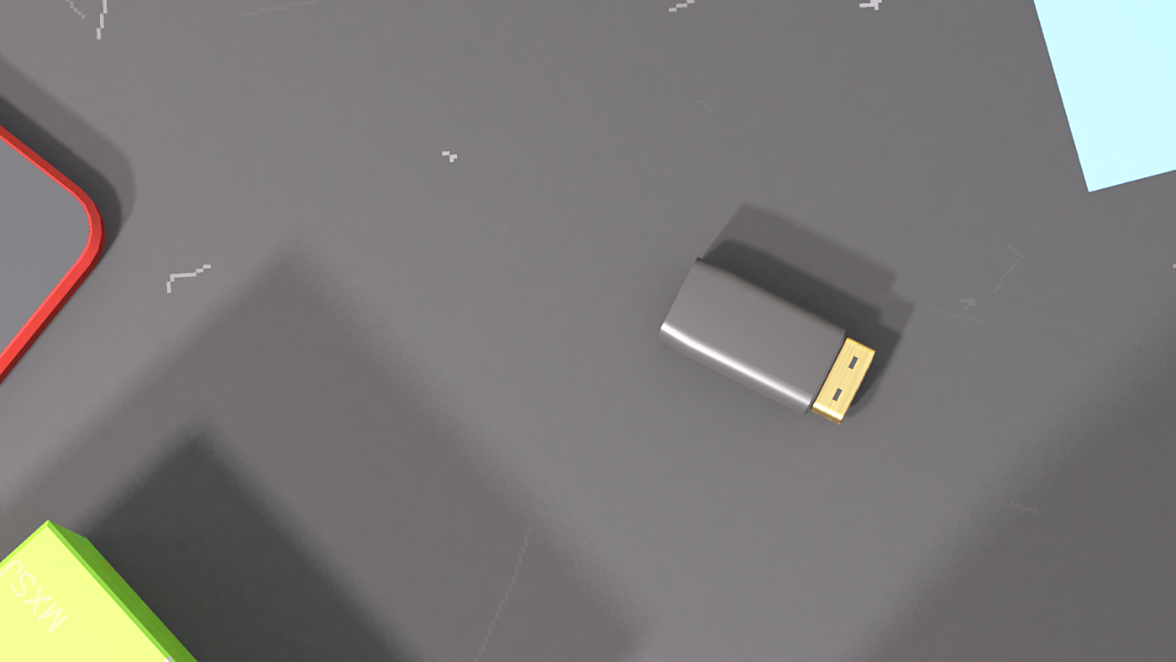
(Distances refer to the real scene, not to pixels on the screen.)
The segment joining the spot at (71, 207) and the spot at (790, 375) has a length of 0.135 metres.
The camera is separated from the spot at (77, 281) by 0.586 metres.
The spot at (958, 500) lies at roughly 0.586 metres from the camera.
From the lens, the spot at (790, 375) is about 0.578 metres away.
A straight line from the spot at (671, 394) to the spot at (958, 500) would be 0.056 metres long.
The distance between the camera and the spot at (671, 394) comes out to 0.589 metres.
